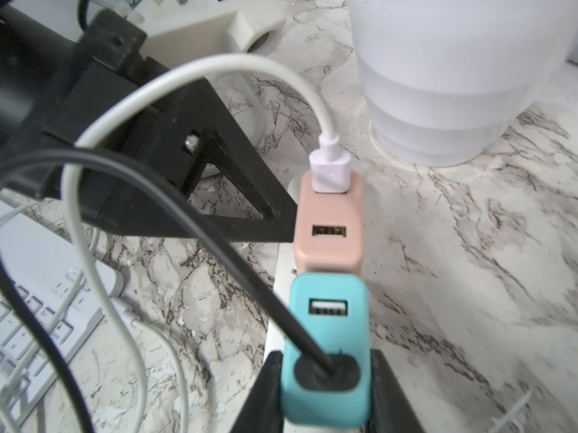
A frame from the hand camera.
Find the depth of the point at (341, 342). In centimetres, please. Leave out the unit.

7.8

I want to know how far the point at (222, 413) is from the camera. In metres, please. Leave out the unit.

0.144

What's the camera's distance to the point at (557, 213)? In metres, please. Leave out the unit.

0.151

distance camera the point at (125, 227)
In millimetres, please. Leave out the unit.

106

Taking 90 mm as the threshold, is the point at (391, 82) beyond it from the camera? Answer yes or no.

yes

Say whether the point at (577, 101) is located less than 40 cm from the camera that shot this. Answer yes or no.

yes

